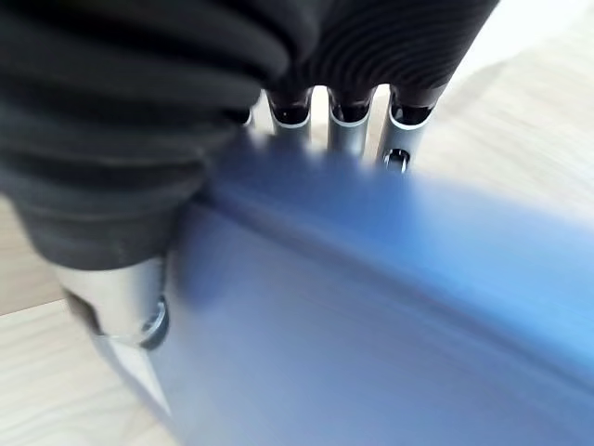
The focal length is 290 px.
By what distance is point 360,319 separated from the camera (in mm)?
81

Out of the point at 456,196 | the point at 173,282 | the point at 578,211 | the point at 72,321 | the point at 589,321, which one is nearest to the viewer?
the point at 589,321

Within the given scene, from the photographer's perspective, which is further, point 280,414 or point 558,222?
point 280,414

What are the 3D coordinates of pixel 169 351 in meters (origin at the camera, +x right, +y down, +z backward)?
(-0.052, 0.051, -0.133)

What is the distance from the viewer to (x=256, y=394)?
12.5cm

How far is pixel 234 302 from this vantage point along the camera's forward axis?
0.337 ft

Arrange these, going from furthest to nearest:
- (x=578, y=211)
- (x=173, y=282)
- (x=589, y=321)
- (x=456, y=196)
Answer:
(x=578, y=211), (x=173, y=282), (x=456, y=196), (x=589, y=321)

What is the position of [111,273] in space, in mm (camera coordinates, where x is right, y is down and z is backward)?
(-50, 10, -85)

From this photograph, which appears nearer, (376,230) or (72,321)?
(376,230)

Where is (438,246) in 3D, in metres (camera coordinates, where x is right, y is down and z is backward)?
(0.039, 0.002, -0.074)

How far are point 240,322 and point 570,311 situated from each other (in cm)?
9.0

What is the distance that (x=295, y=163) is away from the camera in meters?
0.087

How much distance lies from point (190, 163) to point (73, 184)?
0.026 m

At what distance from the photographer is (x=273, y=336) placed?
99mm

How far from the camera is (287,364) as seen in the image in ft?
0.336

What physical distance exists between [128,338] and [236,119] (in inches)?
3.41

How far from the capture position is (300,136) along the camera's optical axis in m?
0.105

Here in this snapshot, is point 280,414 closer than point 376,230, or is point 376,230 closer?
point 376,230

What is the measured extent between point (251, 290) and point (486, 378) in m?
0.067

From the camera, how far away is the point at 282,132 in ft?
0.331

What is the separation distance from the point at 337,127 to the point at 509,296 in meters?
0.070

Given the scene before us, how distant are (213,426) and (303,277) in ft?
0.375

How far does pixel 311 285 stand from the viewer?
79mm
